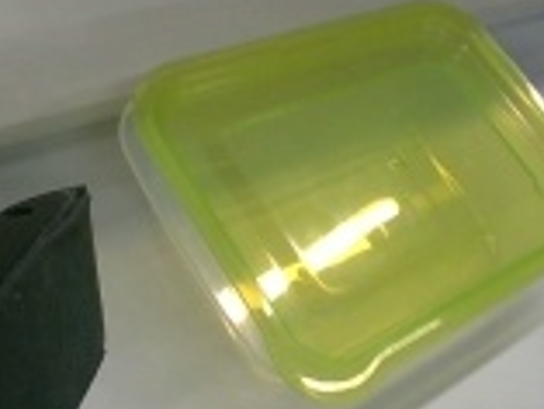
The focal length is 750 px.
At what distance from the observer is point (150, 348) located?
22.9 cm

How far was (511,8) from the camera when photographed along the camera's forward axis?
37.3cm

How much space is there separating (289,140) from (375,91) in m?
0.04

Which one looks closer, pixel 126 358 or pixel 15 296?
pixel 15 296

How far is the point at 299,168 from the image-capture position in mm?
265

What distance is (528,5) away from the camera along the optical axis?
0.38 meters

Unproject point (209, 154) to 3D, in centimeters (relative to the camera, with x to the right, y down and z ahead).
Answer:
(-1.9, -1.5, 23.6)

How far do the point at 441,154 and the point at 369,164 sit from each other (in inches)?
1.21

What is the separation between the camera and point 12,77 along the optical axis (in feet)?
0.82

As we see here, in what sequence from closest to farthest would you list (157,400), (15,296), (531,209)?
(15,296), (157,400), (531,209)

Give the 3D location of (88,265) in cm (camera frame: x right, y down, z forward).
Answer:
(-2.6, 0.9, 10.5)

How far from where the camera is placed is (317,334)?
0.20m

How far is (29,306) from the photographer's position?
84 mm

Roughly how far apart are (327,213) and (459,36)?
86mm

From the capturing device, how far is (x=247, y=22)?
0.990ft

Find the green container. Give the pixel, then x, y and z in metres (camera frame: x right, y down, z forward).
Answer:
[358, 171], at (0.032, -0.012, 0.274)

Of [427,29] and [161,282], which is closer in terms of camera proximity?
[161,282]

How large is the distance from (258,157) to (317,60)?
3.9cm
